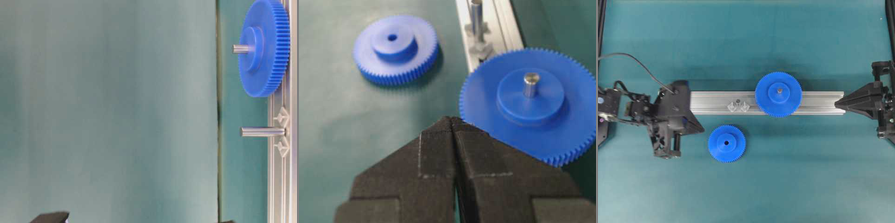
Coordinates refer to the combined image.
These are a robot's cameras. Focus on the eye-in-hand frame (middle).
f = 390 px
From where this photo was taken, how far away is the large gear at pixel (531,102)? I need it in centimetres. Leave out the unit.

30.1

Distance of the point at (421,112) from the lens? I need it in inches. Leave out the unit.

14.6

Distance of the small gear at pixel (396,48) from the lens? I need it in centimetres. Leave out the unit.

38.9

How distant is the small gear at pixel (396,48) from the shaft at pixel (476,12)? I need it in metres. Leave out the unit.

0.090

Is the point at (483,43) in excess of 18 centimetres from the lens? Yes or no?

yes

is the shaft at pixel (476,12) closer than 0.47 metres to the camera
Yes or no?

yes

